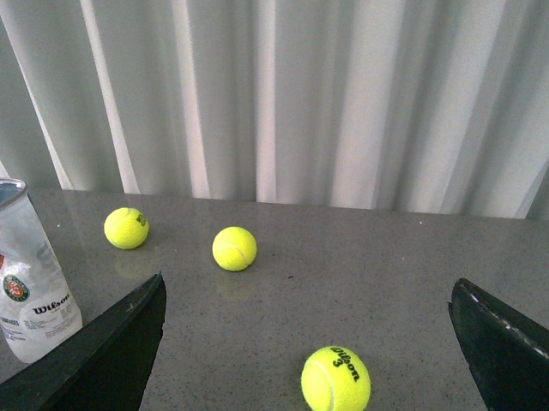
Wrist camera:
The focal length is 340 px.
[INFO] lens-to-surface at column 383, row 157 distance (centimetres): 66.9
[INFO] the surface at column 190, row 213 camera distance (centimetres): 68.1
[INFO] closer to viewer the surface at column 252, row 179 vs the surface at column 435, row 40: surface at column 435, row 40
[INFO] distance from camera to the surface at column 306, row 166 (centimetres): 69.9
